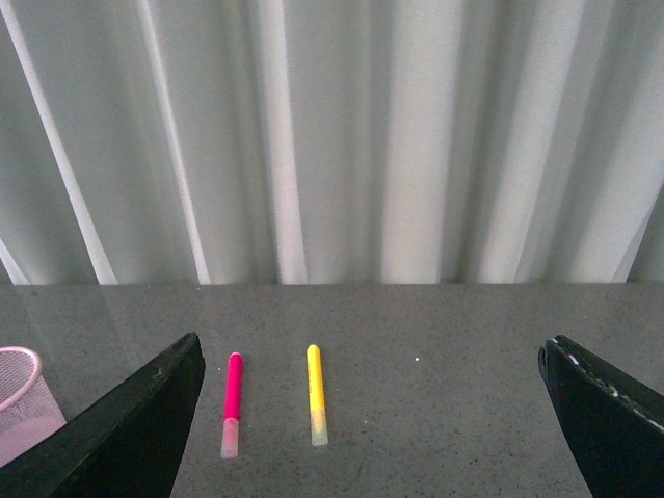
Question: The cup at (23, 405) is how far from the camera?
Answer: 34.5 cm

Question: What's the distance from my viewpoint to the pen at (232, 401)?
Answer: 43.1 cm

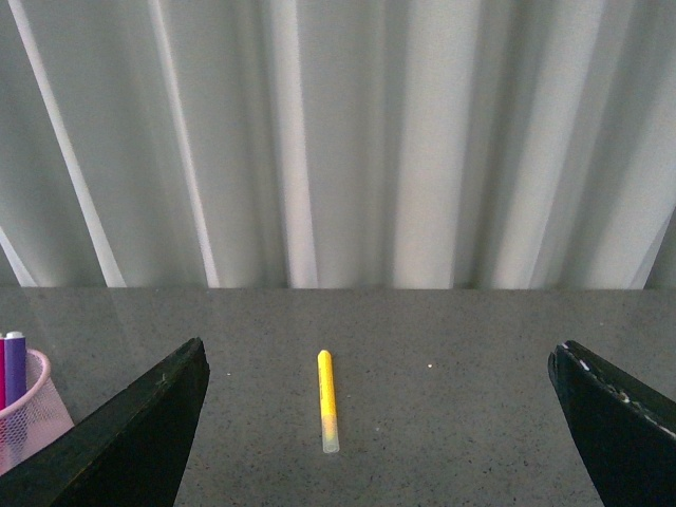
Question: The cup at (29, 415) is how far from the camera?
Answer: 34.9 cm

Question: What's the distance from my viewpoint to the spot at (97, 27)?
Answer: 49.2 cm

